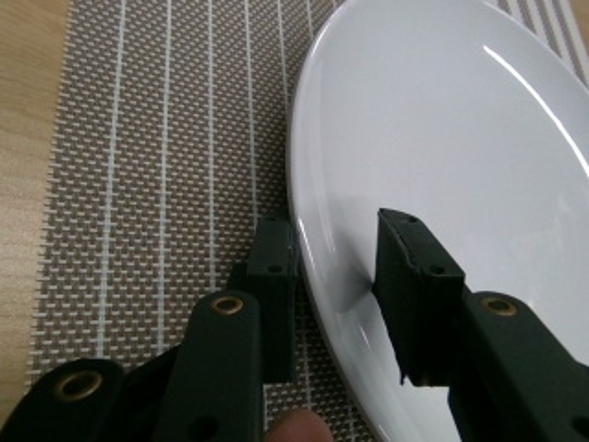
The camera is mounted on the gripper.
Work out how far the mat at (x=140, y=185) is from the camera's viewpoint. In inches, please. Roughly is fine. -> 4 inches
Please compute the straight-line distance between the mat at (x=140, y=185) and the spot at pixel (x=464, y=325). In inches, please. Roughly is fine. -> 3 inches
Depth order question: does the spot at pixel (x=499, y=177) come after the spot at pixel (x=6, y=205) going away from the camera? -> Yes
